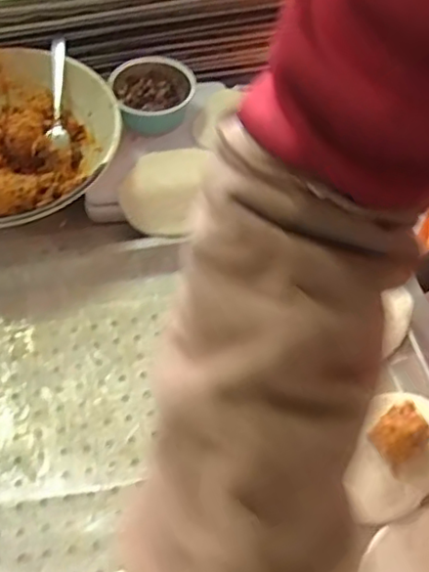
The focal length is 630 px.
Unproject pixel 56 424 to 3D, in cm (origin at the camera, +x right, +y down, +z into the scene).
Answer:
(-12.4, 10.6, 49.1)

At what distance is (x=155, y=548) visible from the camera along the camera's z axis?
10.44 inches

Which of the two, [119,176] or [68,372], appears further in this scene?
[119,176]

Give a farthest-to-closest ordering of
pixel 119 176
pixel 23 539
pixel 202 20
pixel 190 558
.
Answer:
pixel 202 20, pixel 119 176, pixel 23 539, pixel 190 558

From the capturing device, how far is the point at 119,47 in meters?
0.652

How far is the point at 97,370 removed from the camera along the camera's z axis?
1.700 feet

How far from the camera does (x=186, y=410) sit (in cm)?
27.0

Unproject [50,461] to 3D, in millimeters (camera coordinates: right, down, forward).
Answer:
(-124, 129, 475)

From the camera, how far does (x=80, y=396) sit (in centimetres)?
50.5

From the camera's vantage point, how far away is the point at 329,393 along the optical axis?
28.0 centimetres

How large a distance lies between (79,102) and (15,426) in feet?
1.011

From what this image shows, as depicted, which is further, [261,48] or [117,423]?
[261,48]

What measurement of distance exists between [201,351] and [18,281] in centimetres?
30.2

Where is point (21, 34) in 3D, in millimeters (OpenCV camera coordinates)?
(-192, -249, 593)

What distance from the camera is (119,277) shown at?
0.557 m

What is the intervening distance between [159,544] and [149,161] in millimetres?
393

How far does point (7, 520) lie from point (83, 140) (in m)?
0.335

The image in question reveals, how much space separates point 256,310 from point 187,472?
0.235 ft

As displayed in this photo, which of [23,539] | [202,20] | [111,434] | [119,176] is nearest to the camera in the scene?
[23,539]

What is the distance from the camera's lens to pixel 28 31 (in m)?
0.594

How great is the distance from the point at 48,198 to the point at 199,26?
26.8 centimetres

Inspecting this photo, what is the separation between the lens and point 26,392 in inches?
19.79

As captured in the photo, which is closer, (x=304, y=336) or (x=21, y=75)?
(x=304, y=336)
